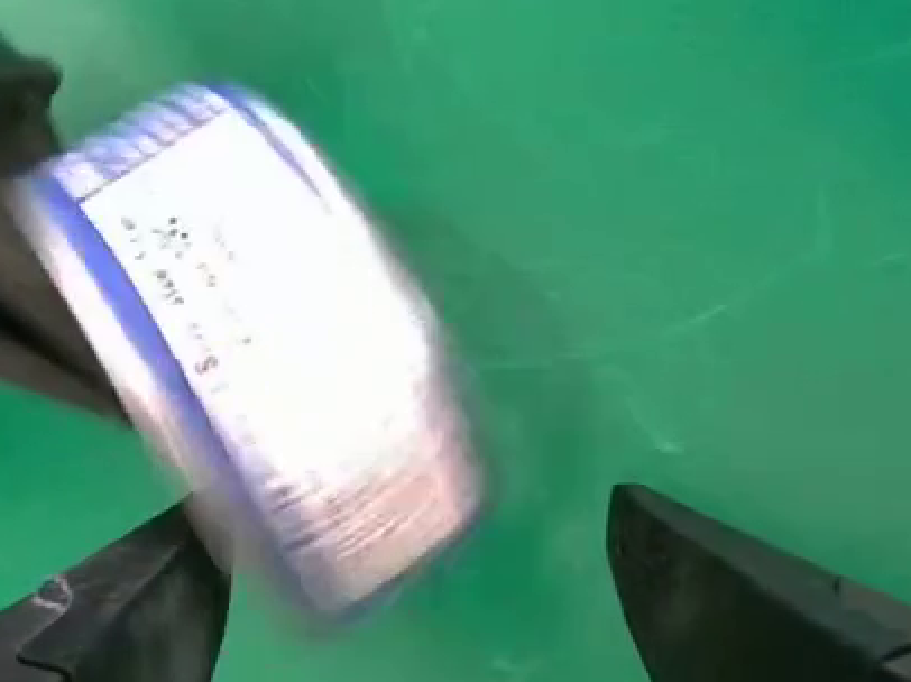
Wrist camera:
<question>what correction lines the end effector up with the tilted tin at x=261, y=337? horizontal and vertical
In cm, please. Digits only. Count left and up as positive.</question>
<answer>[2.5, 3.0]</answer>
